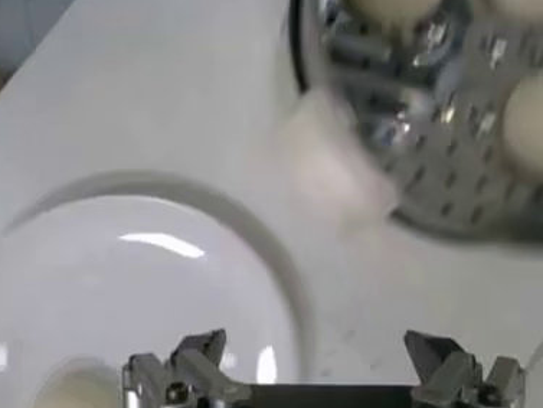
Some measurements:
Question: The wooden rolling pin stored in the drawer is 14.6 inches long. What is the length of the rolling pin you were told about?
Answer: 14.6 inches

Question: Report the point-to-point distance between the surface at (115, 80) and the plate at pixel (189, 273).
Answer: A string stretched from the surface at (115, 80) to the plate at pixel (189, 273) would measure 19.3 cm.

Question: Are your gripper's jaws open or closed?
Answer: Your gripper's jaws are open.

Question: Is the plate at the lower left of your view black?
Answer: No, it's white.

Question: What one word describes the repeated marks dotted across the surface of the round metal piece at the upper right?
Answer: Holes

